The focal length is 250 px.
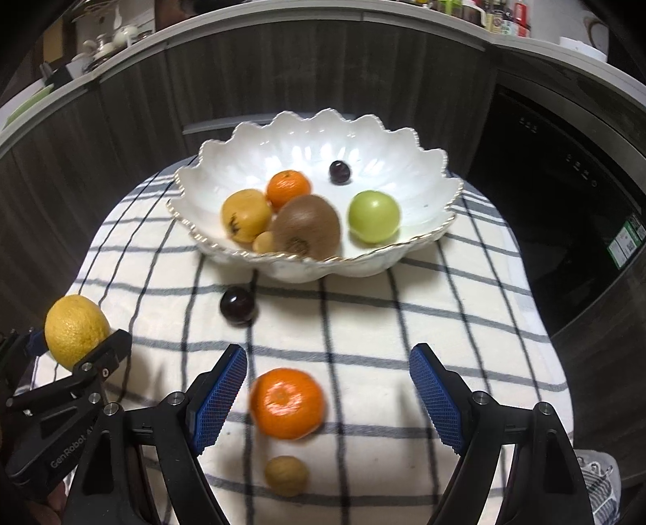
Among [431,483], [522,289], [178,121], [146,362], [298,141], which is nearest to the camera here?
[431,483]

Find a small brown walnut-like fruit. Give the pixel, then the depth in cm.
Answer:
(286,475), 10.0 cm

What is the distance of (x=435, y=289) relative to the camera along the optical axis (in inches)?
8.30

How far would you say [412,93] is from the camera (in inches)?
22.84

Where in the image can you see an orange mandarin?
(288, 403)

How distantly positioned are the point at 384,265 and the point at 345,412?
4.08 inches

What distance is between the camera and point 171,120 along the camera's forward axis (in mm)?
659

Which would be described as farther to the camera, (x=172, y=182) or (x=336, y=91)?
(x=336, y=91)

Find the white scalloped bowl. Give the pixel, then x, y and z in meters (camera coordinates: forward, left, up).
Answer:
[250,157], at (0.302, 0.095, 0.139)

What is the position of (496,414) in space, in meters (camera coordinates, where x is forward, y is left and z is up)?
(0.056, -0.057, -0.048)

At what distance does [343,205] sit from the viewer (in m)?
0.273

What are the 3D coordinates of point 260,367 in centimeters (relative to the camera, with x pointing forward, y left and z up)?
(16.6, 4.6, -7.5)

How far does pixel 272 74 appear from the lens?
1.871 feet

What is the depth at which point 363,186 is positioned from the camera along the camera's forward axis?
0.300m

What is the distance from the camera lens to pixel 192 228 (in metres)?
0.174

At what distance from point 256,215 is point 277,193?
42 mm

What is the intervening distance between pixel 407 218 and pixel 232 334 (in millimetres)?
200

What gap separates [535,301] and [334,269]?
9.13 inches

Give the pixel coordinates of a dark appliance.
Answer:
(568, 193)

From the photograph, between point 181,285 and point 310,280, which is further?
point 181,285

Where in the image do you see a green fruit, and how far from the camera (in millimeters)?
(373, 216), 206 millimeters

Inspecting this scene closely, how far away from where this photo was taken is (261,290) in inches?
8.29

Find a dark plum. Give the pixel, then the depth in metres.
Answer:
(238,304), 0.179 metres
